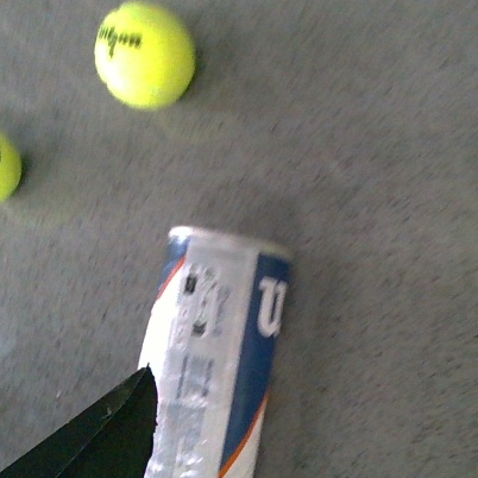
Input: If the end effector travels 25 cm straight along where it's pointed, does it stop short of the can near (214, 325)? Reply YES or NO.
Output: NO.
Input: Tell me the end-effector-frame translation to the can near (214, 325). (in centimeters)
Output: Left: 6 cm; down: 7 cm; forward: 12 cm.
